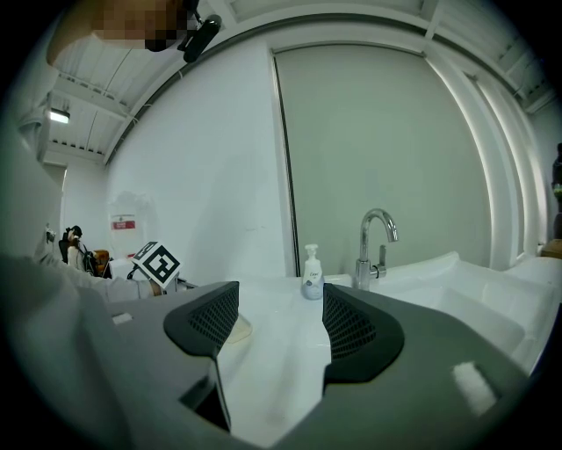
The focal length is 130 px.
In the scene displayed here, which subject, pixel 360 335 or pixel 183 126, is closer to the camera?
pixel 360 335

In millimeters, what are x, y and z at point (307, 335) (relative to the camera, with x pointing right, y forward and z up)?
(63, 253, -269)

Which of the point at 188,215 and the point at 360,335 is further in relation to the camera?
the point at 188,215

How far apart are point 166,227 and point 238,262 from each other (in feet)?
1.78

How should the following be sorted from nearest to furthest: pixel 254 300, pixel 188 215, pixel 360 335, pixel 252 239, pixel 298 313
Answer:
1. pixel 360 335
2. pixel 298 313
3. pixel 254 300
4. pixel 252 239
5. pixel 188 215

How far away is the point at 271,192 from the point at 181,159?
0.63m

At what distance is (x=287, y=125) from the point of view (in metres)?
0.62

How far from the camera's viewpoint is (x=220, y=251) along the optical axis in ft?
1.79

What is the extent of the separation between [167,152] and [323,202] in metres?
1.06

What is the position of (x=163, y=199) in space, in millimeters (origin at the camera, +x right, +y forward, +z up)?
(-737, 668, 133)

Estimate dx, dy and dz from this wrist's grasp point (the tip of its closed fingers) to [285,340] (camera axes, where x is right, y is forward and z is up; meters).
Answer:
(0.018, 0.136, -0.220)

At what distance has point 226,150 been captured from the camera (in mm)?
557

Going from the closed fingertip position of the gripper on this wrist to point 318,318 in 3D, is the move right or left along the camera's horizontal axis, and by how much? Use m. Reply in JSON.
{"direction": "right", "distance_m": 0.106}

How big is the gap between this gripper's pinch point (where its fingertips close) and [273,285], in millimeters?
398

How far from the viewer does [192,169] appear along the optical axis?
0.61 metres

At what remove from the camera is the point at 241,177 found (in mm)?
531

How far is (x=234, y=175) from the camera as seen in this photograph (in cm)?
54.1

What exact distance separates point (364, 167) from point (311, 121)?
36.5 cm

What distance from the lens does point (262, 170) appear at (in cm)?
51.0

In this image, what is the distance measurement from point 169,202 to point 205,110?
0.62 meters

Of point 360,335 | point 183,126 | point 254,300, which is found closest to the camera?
point 360,335

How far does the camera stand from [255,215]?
1.676ft

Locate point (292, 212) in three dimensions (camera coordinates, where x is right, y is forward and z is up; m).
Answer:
(0.054, 0.605, 0.041)

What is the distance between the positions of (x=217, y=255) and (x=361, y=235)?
1.862 feet

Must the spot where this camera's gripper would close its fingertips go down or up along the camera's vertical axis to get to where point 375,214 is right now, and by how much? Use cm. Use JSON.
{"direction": "up", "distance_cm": 7.1}

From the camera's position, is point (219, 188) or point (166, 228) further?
point (166, 228)

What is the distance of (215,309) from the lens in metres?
0.06
